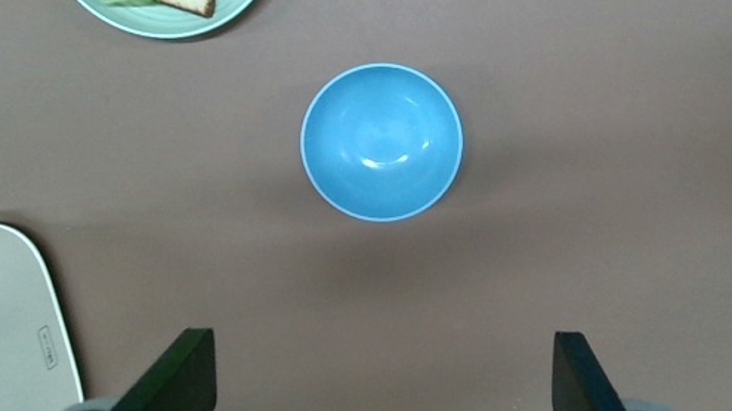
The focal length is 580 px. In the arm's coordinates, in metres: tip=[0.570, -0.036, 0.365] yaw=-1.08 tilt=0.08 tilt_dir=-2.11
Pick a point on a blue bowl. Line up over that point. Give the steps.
Blue bowl: at (382, 144)
Going straight down, the gripper lands at: (395, 136)
Offset right in the picture ≈ -0.012 m
Offset up in the picture ≈ -0.006 m
Picture right, in the arm's axes = (cos(yaw), sin(yaw)) = (cos(-1.08), sin(-1.08)) = (0.471, -0.882)
Picture up, in the arm's axes = (-sin(yaw), cos(yaw)) = (0.882, 0.471)
Move = offset right * picture right + offset up * picture up = -0.012 * (0.471, -0.882) + (-0.006) * (0.882, 0.471) = (-0.011, 0.008) m
New position = tip + move = (0.570, -0.036) + (-0.011, 0.008) = (0.559, -0.028) m
Distance to move = sqrt((-0.011)^2 + 0.008^2) = 0.014 m
Lined up already (within 0.02 m)? 0.014 < 0.02, so yes
